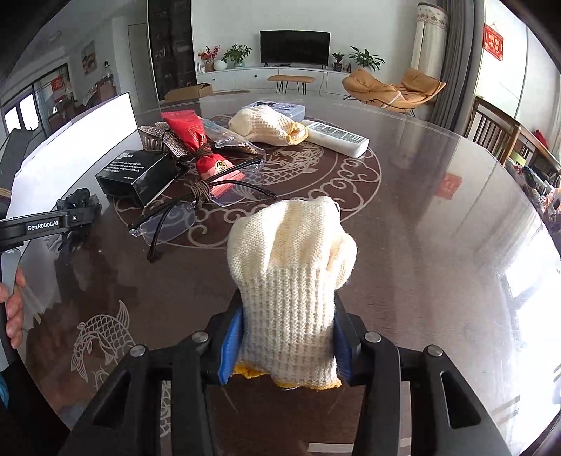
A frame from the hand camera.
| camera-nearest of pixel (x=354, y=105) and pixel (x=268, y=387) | pixel (x=268, y=387) |
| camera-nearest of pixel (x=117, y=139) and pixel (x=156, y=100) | pixel (x=117, y=139) |
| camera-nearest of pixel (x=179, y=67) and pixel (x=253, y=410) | pixel (x=253, y=410) |
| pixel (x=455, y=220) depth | 0.195 meters |
